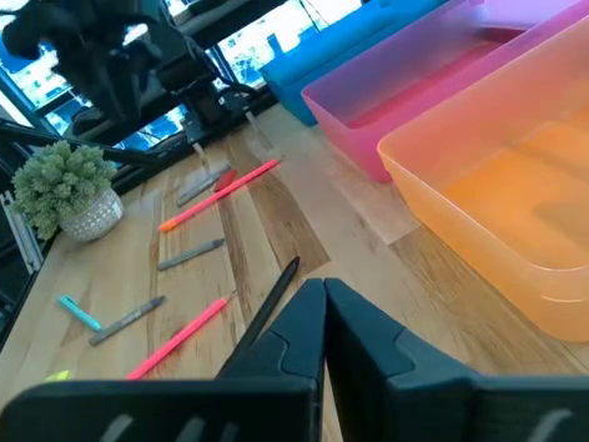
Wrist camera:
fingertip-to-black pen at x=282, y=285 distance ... 24 centimeters.
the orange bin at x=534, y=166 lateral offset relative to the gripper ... Right by 18 centimeters.
